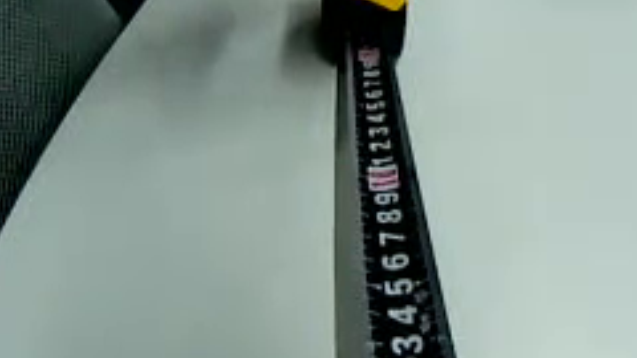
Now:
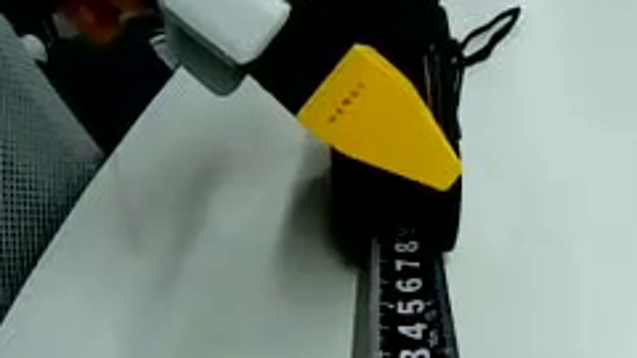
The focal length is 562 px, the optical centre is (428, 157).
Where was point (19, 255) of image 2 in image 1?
[59, 96]
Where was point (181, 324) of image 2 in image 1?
[211, 106]
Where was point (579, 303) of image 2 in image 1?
[487, 81]
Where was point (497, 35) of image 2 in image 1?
out of view
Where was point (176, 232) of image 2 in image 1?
[197, 60]
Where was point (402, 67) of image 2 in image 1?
out of view
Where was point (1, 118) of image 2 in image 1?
out of view
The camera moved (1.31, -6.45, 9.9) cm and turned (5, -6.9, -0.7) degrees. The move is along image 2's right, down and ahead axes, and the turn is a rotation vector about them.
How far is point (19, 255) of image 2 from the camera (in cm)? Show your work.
Match in image 1: (59, 96)
Lens distortion: too large to triangulate
Estimated depth ≈ 23.0 cm
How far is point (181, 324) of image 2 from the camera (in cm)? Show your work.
Match in image 1: (211, 106)
Lens distortion: too large to triangulate
Estimated depth ≈ 18.5 cm
